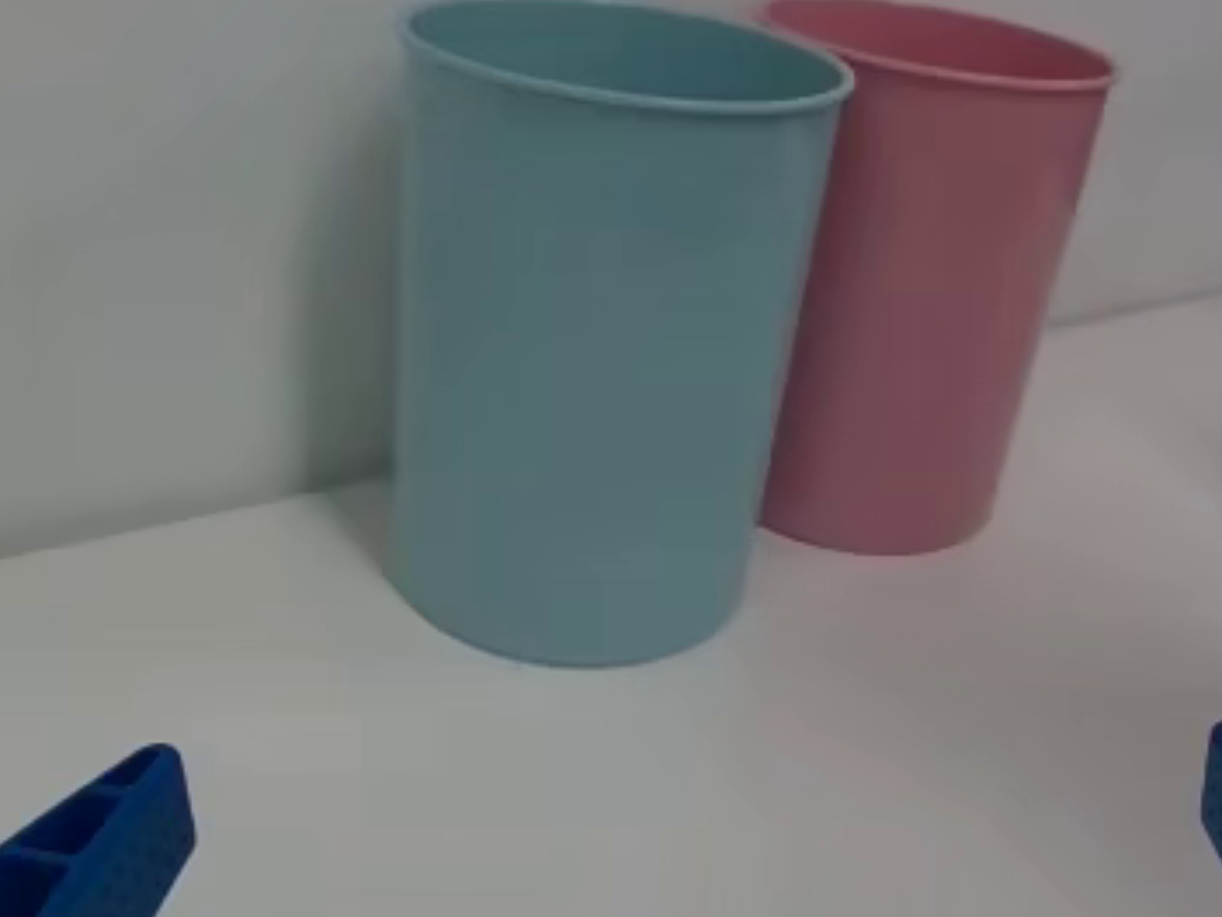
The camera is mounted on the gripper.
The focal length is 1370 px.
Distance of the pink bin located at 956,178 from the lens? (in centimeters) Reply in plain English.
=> Seen from the camera, the pink bin located at 956,178 lies at a depth of 54.0 cm.
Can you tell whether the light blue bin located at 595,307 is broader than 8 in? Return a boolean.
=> false
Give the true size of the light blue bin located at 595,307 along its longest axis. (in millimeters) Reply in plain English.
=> Lengthwise, the light blue bin located at 595,307 comes in at around 262 mm.
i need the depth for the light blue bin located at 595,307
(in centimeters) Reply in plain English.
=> The light blue bin located at 595,307 sits 44.2 cm from the camera.
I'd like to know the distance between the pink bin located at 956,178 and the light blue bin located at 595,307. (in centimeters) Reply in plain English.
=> The distance separating the pink bin located at 956,178 and the light blue bin located at 595,307 is roughly 17.6 cm.
